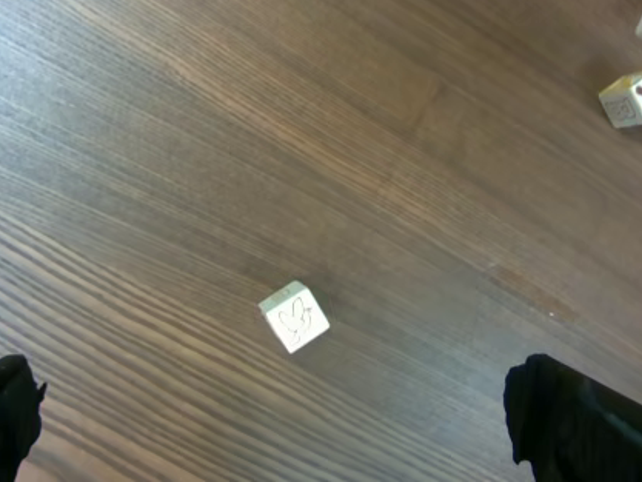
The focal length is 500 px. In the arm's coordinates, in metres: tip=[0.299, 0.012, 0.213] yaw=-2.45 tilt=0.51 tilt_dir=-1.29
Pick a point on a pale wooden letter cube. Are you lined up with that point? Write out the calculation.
Pale wooden letter cube: at (636, 97)
Where the gripper would land: (199, 259)
Gap right in the picture ≈ 0.307 m
Gap up in the picture ≈ 0.114 m
Picture right, in the arm's axes = (cos(yaw), sin(yaw)) = (cos(-2.45), sin(-2.45)) = (-0.770, -0.638)
Picture up, in the arm's axes = (-sin(yaw), cos(yaw)) = (0.638, -0.770)
Move = gap right × picture right + gap up × picture up = 0.307 × (-0.770, -0.638) + 0.114 × (0.638, -0.770) = (-0.164, -0.284) m
New position = tip + move = (0.299, 0.012) + (-0.164, -0.284) = (0.135, -0.272) m
Distance to move = √((-0.164)² + (-0.284)²) = 0.328 m
Lined up (within 0.02 m)? 0.328 ≥ 0.02, so no
